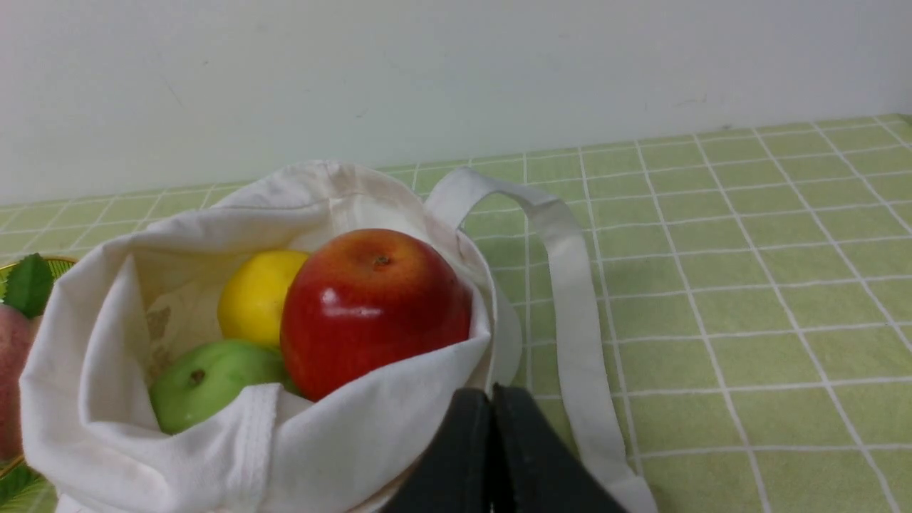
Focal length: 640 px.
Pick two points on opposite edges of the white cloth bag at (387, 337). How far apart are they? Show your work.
True size ≈ 25.5 cm
Opposite edges: (37, 337), (600, 337)
Size in the image = 600 − 37 = 563 px
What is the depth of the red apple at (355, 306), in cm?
25.6
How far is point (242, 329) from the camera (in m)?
0.318
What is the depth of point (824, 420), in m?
0.296
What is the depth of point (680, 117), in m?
0.569
